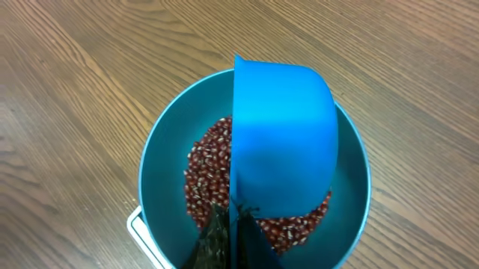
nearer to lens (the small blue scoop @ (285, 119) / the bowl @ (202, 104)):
the small blue scoop
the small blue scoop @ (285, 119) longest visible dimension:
7.0 cm
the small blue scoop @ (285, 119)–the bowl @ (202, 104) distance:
13.3 cm
